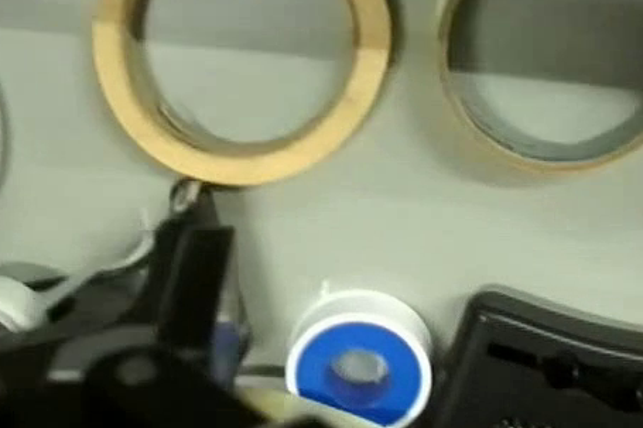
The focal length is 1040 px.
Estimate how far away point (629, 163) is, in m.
0.39
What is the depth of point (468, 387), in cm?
40.1
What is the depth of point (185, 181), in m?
0.40
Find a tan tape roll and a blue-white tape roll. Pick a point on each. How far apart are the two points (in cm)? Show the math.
Tan tape roll: at (238, 164), depth ≈ 39.0 cm
Blue-white tape roll: at (358, 362), depth ≈ 40.6 cm
Difference across the image ≈ 8.9 cm
Depth difference = 40.6 - 39.0 = 1.6 cm
Distance = √(difference across the image² + depth difference²) = √(8.9² + 1.6²) = 9.0 cm
